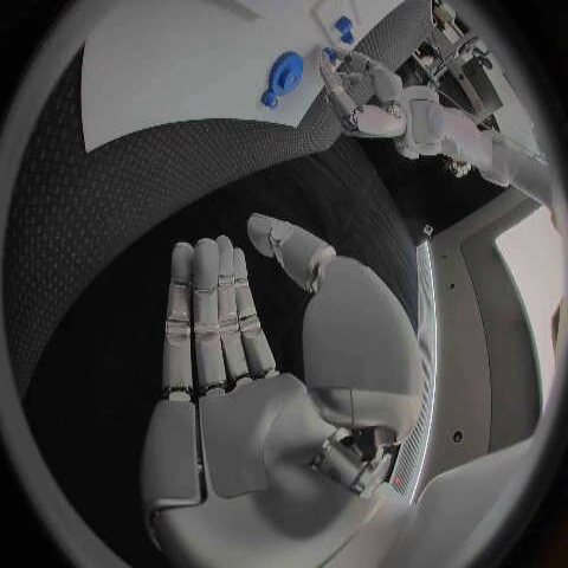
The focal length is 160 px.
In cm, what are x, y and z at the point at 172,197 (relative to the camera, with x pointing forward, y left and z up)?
(19.7, 16.8, 10.6)

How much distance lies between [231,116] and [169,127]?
0.290ft

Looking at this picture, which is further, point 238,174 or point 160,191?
point 238,174

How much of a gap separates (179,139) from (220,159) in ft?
0.311

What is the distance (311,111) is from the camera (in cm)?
29.2

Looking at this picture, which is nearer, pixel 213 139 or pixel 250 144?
pixel 213 139

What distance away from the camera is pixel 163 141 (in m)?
0.122

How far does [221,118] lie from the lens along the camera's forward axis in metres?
0.160

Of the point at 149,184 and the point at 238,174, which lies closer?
the point at 149,184

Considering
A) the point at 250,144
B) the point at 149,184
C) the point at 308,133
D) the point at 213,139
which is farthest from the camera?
the point at 308,133

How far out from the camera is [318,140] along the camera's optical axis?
1.553ft

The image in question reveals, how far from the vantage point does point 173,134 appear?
12.5 centimetres

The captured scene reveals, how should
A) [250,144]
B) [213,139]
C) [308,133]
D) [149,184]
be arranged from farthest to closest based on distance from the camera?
1. [308,133]
2. [250,144]
3. [213,139]
4. [149,184]

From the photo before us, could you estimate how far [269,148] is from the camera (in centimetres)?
30.8

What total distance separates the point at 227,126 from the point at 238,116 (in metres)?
0.019

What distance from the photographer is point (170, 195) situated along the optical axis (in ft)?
0.633

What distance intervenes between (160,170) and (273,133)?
0.231 metres

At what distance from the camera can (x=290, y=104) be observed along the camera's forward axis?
221mm

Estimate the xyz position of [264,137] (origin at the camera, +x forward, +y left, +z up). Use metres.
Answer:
(0.264, 0.033, 0.230)

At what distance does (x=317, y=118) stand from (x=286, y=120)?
0.497 feet

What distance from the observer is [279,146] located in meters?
0.333

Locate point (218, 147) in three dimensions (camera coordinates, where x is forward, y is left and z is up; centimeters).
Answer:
(19.9, 9.7, 16.8)
